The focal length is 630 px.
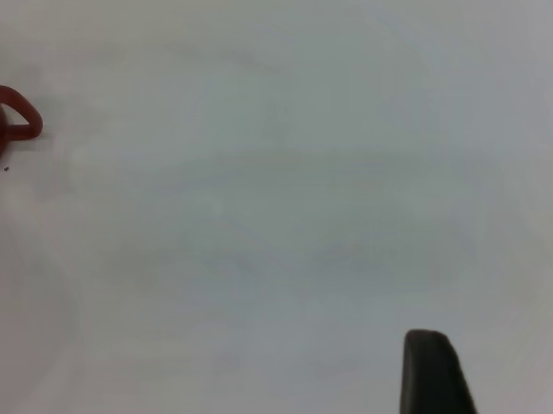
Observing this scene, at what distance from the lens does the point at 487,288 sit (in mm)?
506

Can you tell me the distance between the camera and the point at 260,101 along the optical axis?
0.60m

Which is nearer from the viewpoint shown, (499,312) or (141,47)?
(499,312)

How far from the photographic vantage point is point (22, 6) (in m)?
0.66

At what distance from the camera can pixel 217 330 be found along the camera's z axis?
1.604 ft

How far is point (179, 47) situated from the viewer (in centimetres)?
63.0

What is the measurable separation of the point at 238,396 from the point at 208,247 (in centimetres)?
12.3

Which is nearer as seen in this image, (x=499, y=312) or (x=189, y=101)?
(x=499, y=312)

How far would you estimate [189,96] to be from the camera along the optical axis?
600mm

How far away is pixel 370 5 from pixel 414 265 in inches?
11.58

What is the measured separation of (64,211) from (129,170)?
0.06 meters

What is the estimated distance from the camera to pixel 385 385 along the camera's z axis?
469 millimetres

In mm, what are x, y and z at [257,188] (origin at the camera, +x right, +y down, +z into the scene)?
(-16, -16, 551)

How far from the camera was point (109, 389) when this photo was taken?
46.8 cm

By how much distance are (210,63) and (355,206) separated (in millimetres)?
207

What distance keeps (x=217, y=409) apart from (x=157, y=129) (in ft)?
0.84

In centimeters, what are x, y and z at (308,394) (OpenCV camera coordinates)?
(2.4, 13.7, 46.5)

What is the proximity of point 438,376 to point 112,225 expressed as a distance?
1.496 ft

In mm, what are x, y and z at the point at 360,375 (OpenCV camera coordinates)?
(62, 125, 472)

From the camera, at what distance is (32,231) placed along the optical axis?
1.744 ft

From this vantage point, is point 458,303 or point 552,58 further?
point 552,58
